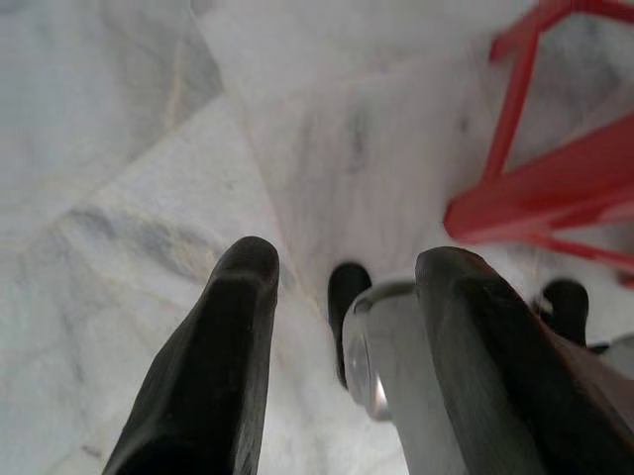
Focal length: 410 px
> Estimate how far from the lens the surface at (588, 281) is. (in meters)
0.633 m
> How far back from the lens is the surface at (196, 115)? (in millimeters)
657 mm
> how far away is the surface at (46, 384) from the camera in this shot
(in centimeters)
65.9 cm
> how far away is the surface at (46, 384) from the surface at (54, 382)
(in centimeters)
1.6 cm
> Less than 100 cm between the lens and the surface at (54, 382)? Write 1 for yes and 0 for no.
1
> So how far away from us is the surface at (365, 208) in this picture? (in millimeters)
645 mm
